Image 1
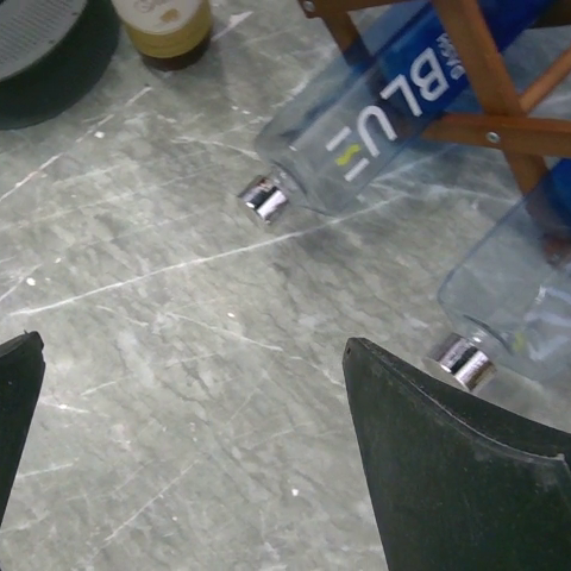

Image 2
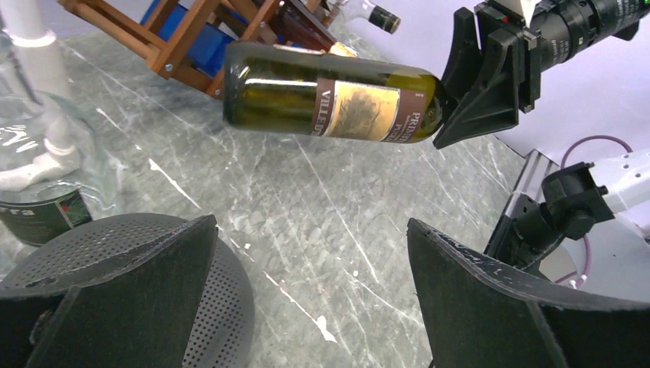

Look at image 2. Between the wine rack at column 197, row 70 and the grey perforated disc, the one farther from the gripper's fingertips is the wine rack.
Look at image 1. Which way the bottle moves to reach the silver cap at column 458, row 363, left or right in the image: right.
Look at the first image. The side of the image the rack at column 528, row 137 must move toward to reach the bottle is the left.
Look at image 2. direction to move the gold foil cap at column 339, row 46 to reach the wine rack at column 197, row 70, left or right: left
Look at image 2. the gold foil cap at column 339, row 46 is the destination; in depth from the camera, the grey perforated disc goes farther
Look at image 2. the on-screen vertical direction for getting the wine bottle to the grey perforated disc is down
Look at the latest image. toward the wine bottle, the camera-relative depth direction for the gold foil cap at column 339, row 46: closer
